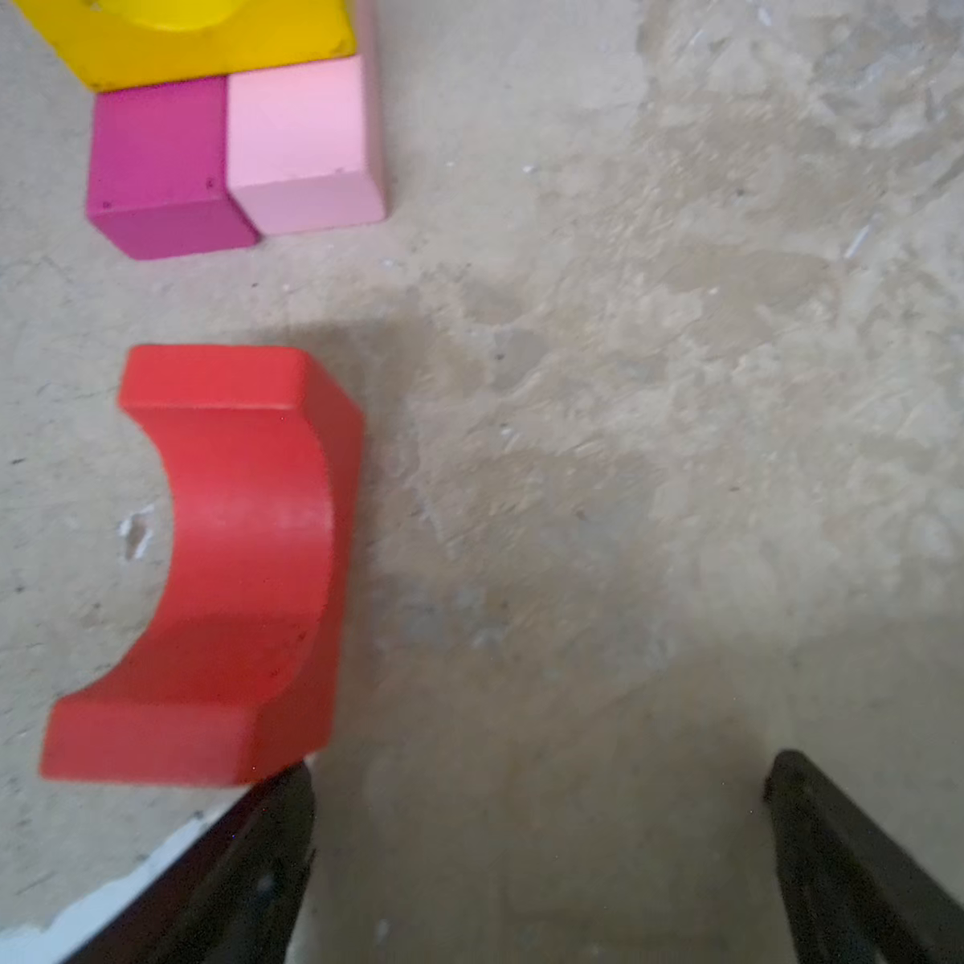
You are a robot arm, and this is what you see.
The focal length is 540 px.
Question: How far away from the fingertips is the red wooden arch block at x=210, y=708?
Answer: 5.3 cm

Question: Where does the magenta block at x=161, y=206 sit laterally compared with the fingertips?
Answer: Left 7.4 cm

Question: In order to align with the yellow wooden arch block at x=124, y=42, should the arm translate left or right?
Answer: Left

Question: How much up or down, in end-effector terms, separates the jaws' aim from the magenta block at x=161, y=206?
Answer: Up 8.5 cm

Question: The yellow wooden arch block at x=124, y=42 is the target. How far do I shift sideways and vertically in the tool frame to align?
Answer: Left 7.9 cm and up 11.1 cm

